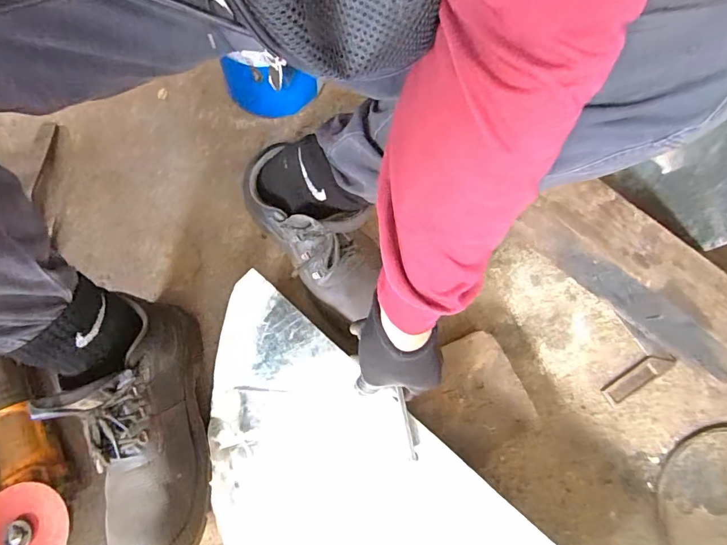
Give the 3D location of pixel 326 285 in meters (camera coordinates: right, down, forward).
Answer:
(-0.047, 0.017, 0.562)

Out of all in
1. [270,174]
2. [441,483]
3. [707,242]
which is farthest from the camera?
[707,242]

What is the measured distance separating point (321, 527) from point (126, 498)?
20.8 centimetres

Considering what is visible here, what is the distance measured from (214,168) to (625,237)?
572 millimetres

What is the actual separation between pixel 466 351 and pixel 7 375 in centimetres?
56.0

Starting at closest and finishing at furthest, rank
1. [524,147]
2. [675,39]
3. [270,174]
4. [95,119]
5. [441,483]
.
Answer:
[524,147] → [675,39] → [441,483] → [270,174] → [95,119]

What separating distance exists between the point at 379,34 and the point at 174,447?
436 millimetres

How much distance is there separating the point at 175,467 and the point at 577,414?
1.634ft

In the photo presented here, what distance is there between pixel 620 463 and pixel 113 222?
0.771 metres

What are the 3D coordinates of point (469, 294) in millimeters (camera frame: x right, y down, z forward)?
(83, 17, 360)

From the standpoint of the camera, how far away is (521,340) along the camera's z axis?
63.5cm

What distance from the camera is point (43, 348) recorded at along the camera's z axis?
0.389 metres

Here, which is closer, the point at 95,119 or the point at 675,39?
the point at 675,39

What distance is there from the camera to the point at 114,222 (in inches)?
25.27

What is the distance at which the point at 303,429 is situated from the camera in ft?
1.724

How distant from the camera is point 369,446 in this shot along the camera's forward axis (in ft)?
1.664

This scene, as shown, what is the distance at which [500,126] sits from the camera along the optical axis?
9.75 inches

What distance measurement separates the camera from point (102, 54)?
0.351 meters

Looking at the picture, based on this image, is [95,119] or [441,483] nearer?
[441,483]

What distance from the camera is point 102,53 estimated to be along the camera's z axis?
0.351 meters

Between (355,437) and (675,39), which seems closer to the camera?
(675,39)

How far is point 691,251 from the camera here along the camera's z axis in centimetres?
57.8

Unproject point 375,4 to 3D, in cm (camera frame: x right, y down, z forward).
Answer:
(0.6, -13.9, 23.1)
